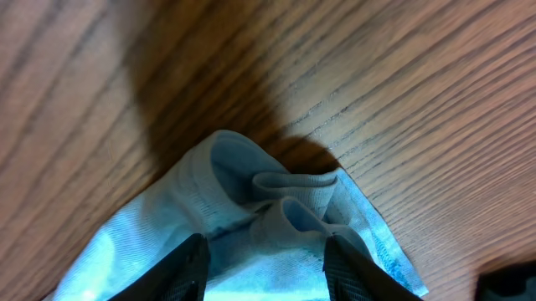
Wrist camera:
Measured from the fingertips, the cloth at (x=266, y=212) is 14 mm away.
